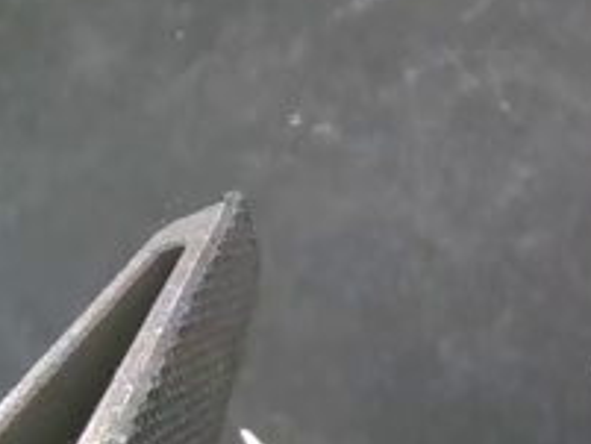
Would the spot at (404, 369) be more than 45 centimetres from the camera in this shot?
No.
Tell me the distance from the camera to the spot at (104, 22). No need to be exact.
In camera coordinates, the spot at (104, 22) has a depth of 39 centimetres.
What's the depth of the spot at (63, 224) in this frame? No need to be exact.
The spot at (63, 224) is at a depth of 36 centimetres.
Tell me the distance from the camera to the spot at (454, 274). No need to be exact.
Seen from the camera, the spot at (454, 274) lies at a depth of 30 centimetres.
need distance the spot at (286, 57) to the spot at (404, 369)
No need to be exact.
Measured point to point, the spot at (286, 57) and the spot at (404, 369) are 13 centimetres apart.
What distance is the spot at (98, 213) from the camera at? No need to be exact.
The estimated depth of the spot at (98, 213) from the camera is 36 centimetres.
